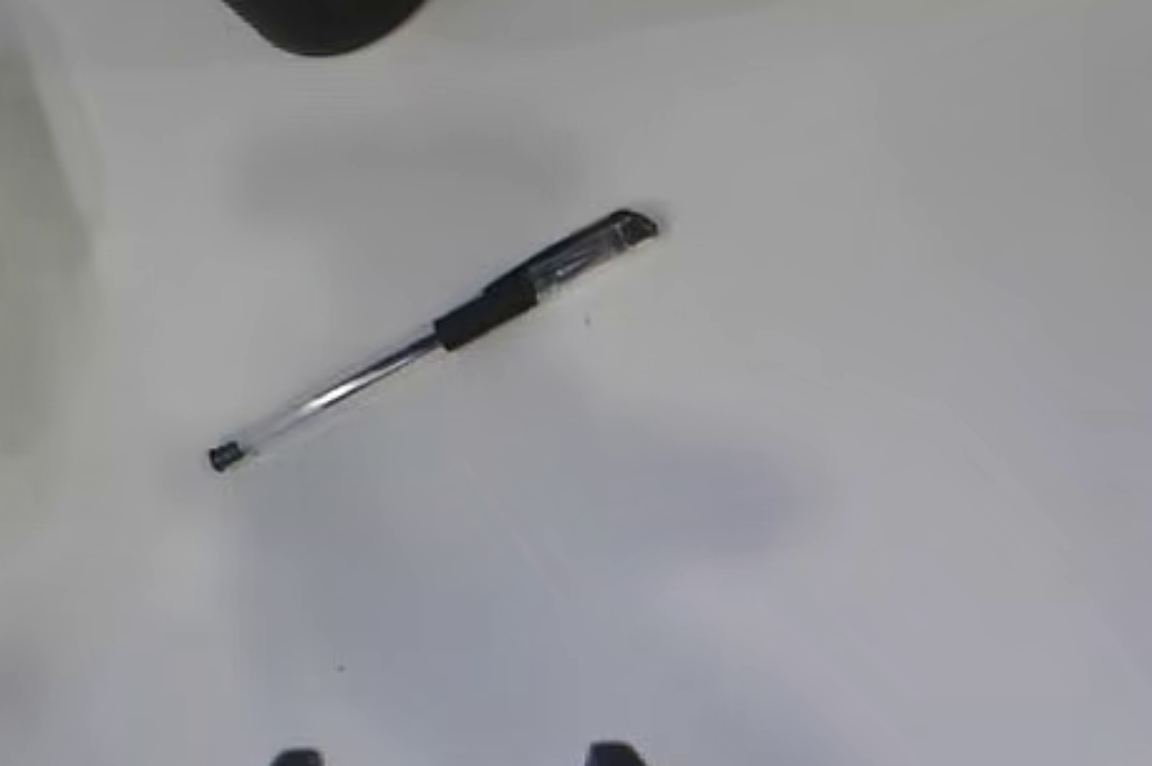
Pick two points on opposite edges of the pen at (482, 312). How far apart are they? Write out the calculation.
True span: about 15.0 cm
Endpoints: (215, 470), (645, 216)
Span in the image = sqrt((645 - 215)^2 + (470 - 216)^2) = 499 px
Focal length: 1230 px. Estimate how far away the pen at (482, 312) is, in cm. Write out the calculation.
Distance from the camera = focal length * true span / span in the image = 1230 * 15.0 / 499 = 37.0 cm
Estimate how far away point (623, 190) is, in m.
0.34
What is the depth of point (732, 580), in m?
0.33
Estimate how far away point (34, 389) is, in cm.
41.4
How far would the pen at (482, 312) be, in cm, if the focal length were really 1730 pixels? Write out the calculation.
Distance from the camera = focal length * true span / span in the image = 1730 * 15.0 / 499 = 52.0 cm
